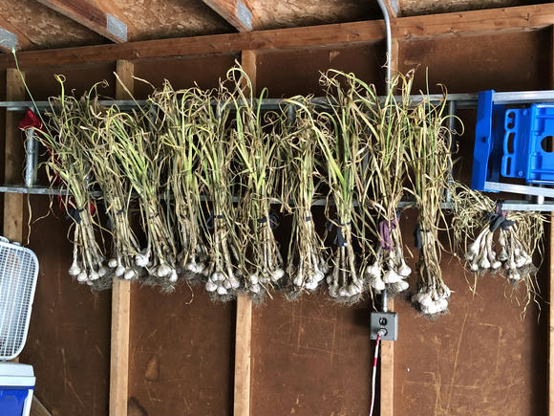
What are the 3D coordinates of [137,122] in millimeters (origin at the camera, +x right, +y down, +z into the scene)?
(-533, -324, 1972)

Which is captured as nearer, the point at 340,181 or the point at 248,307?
the point at 340,181

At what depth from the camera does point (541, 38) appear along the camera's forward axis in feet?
6.24

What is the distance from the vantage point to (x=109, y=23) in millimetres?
2346

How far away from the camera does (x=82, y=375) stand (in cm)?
242

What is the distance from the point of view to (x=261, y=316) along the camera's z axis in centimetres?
219

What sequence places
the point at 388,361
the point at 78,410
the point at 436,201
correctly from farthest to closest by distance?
the point at 78,410 > the point at 388,361 > the point at 436,201

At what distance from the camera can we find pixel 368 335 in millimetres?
2051

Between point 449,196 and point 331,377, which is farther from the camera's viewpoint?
point 331,377

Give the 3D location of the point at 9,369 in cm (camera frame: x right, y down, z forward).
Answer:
(-110, 67, 212)

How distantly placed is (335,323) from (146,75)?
4.68ft

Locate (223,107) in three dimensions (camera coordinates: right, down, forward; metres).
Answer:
(-0.19, -0.36, 1.86)

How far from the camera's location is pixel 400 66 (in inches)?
81.1

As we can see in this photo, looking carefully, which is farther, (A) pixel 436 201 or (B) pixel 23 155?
(B) pixel 23 155

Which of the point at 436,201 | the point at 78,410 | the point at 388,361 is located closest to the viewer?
the point at 436,201

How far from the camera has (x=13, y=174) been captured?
2556mm

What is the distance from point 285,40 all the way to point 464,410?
5.55 ft

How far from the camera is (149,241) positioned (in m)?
1.98

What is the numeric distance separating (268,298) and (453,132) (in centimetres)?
103

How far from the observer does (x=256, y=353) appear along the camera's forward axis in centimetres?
219

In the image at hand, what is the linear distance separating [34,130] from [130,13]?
2.25 ft

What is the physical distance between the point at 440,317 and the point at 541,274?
415 mm

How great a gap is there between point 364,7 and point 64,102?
49.9 inches
